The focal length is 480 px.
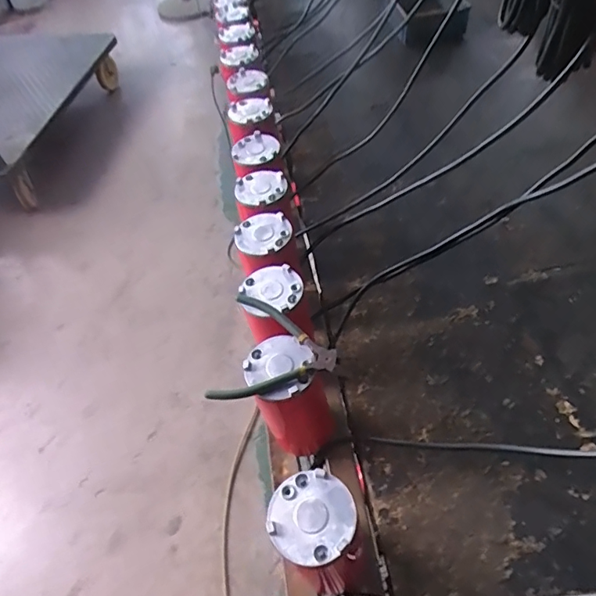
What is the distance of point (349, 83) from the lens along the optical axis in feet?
3.369

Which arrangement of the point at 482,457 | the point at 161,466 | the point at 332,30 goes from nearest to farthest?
the point at 482,457 < the point at 332,30 < the point at 161,466

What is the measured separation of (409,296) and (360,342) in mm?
122

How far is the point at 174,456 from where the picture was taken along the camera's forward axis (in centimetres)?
150.3

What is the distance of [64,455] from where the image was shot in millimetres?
1514

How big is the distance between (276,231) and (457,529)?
1.376ft

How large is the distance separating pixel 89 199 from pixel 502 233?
2.145 meters

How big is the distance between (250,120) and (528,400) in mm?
618

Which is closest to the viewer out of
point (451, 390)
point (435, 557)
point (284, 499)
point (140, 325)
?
point (284, 499)

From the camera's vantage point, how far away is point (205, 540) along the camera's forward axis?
4.399ft

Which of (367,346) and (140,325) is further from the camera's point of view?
(140,325)

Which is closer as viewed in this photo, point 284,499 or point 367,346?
point 284,499

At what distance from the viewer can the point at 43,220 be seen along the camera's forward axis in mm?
2242

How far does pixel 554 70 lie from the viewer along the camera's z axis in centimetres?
51.3

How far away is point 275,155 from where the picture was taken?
0.766 metres

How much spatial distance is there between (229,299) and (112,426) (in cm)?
60.0

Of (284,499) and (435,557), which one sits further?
(435,557)

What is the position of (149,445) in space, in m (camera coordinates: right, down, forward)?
(-0.472, 0.467, 1.527)

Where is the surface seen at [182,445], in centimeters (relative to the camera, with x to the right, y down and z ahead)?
(-36.1, 46.1, 150.8)

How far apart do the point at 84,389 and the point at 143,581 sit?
2.163ft

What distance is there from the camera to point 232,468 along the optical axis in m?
1.444

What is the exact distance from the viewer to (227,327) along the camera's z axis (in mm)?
1775

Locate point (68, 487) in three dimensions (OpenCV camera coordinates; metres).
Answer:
(-0.696, 0.575, 1.462)
